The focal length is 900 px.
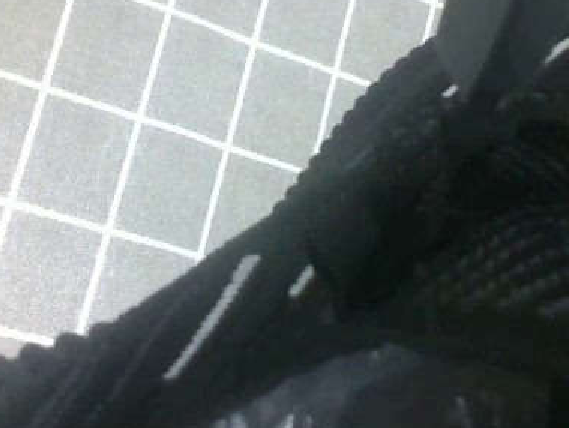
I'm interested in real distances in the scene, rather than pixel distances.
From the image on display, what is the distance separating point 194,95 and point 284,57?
0.148ft

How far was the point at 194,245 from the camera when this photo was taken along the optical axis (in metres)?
0.374

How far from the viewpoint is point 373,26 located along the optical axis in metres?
0.414

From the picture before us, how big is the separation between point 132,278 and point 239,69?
0.331ft

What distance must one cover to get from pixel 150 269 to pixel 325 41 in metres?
0.129

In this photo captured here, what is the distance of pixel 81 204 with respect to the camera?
1.184ft

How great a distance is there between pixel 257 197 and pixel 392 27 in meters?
0.104

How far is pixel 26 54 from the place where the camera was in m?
0.360

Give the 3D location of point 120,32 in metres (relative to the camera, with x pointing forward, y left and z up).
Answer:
(0.374, 0.068, 0.075)

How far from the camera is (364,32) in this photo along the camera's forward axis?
412 mm

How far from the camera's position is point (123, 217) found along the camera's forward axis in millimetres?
366

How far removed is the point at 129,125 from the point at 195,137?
2.8 cm

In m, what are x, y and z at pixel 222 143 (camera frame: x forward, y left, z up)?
(0.383, 0.026, 0.030)

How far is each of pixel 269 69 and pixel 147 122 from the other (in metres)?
0.060

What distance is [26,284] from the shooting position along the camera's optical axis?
35.0 cm

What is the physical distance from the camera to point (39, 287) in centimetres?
35.2

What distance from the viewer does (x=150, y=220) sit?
36.9 cm

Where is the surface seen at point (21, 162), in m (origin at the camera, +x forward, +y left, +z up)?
(0.355, 0.103, 0.020)
